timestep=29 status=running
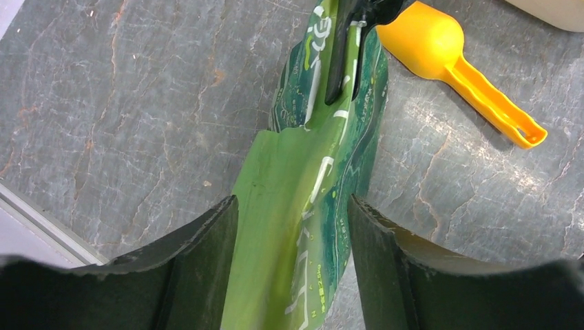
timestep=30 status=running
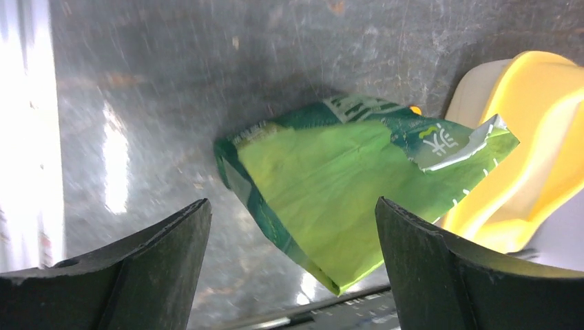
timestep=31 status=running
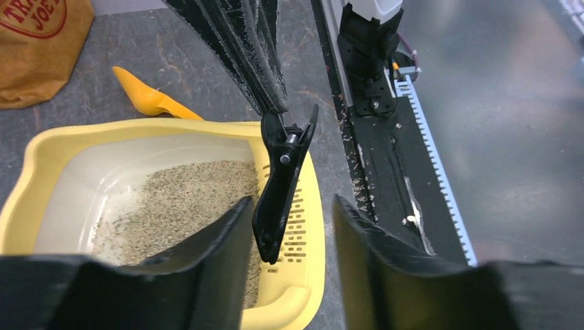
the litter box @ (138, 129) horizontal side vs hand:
left
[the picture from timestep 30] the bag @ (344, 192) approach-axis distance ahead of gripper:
3.9 cm
